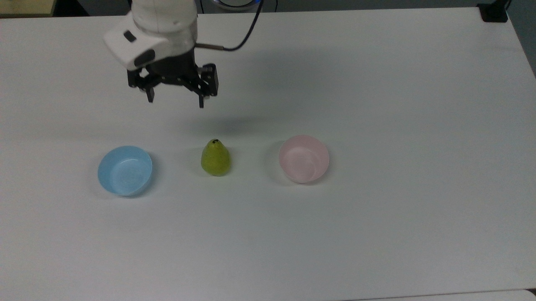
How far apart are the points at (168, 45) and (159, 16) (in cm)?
4.6
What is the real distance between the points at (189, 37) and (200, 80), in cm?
13.6
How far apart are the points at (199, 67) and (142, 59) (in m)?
0.127
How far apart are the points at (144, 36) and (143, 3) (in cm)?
5.1
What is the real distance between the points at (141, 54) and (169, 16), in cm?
6.6
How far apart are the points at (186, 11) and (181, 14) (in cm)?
0.8
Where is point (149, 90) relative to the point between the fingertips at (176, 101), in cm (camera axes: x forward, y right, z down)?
-3.9, -3.9, -1.4
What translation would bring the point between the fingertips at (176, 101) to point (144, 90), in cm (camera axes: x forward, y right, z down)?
-4.4, -4.6, -1.3
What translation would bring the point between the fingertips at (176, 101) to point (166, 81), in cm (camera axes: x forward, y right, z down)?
-6.7, -0.1, -2.5
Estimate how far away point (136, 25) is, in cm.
51.1
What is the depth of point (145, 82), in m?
0.659
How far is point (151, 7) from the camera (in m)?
0.468
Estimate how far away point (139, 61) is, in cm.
51.1
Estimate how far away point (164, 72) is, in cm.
58.2
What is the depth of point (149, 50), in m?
0.508
